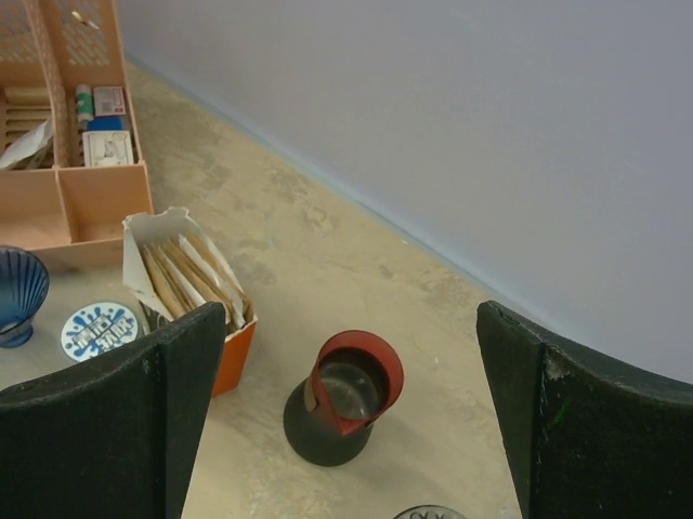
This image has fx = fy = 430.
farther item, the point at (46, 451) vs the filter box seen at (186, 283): the filter box seen at (186, 283)
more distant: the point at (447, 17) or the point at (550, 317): the point at (550, 317)
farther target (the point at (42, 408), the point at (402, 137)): the point at (402, 137)
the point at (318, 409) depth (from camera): 34.5 cm
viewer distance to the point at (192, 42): 66.0 cm
